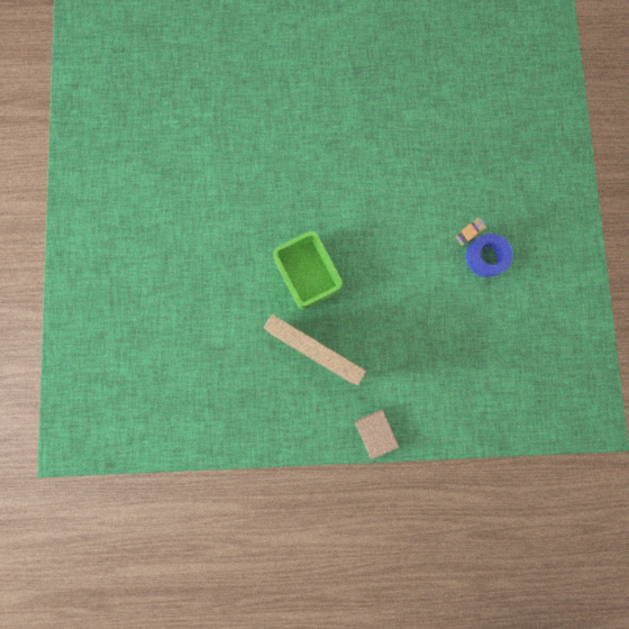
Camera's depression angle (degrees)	83
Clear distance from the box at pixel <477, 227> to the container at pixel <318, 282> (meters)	0.180
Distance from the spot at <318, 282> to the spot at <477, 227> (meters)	0.221
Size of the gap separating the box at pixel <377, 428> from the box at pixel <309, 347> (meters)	0.049
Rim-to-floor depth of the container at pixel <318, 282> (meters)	0.031
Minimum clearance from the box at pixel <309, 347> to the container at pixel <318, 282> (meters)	0.033
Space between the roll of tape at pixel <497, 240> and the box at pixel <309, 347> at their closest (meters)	0.216
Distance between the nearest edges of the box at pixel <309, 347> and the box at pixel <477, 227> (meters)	0.232
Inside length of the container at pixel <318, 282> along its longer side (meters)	0.077
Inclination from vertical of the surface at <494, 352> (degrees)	90
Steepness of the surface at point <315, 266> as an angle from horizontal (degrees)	0
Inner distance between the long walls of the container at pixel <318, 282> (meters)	0.055
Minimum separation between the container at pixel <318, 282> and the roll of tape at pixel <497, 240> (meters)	0.184
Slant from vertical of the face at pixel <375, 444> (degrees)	90
